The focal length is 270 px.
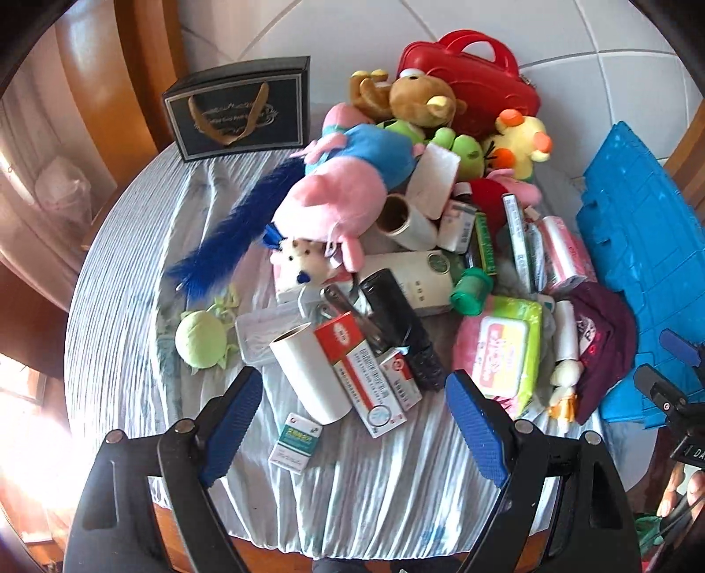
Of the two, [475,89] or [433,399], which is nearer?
[433,399]

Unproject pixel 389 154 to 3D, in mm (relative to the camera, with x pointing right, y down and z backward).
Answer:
(41, -156, -263)

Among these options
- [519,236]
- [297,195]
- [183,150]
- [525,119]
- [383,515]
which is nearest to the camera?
[297,195]

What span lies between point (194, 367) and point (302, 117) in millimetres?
457

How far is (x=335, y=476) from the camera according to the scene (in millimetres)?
260

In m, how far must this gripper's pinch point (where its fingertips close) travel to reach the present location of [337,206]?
0.151

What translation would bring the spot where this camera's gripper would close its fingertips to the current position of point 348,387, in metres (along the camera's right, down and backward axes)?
(-0.003, 0.056, -0.137)

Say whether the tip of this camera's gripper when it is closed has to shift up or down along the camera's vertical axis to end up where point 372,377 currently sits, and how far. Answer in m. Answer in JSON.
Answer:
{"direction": "down", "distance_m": 0.045}

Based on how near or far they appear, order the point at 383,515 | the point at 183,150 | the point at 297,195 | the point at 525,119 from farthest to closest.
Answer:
the point at 183,150, the point at 525,119, the point at 383,515, the point at 297,195

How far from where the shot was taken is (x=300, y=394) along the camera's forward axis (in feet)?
0.858

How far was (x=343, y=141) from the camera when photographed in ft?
0.841

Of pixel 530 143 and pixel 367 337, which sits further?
pixel 530 143

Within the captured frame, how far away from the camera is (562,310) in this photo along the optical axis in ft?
1.115

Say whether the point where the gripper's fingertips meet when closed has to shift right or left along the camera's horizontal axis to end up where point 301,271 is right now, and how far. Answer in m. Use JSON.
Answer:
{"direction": "left", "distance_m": 0.051}

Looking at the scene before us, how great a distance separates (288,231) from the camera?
0.269 metres

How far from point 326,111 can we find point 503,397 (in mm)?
703

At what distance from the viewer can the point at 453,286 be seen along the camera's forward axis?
32.0 centimetres

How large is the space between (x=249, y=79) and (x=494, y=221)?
0.462 m

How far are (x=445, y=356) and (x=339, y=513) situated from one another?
0.236m

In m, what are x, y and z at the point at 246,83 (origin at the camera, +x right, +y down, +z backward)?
(-0.179, -0.369, -0.329)

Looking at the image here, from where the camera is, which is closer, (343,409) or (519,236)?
(343,409)

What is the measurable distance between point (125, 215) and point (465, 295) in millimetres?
622

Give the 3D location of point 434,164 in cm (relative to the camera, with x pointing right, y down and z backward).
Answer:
(10.1, -16.4, -29.0)

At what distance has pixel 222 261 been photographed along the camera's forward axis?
1.141 feet

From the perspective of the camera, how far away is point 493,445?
68mm

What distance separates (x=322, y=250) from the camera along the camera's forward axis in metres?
0.284

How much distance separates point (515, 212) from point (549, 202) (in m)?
0.323
